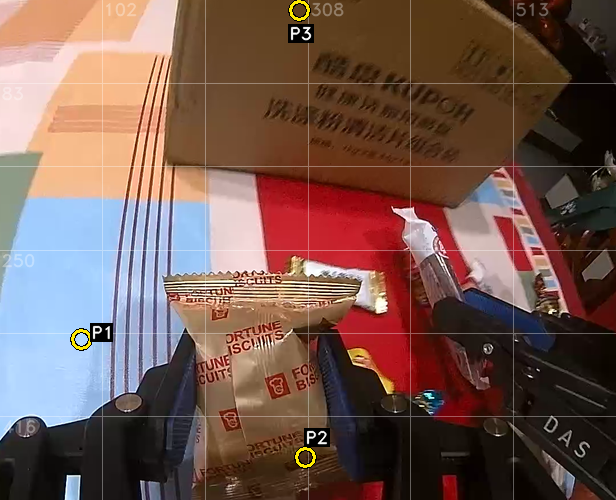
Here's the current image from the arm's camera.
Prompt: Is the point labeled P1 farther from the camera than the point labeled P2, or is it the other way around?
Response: the point labeled P1

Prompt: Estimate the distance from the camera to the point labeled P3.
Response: 0.124 m

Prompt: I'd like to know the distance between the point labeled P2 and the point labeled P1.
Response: 0.111 m

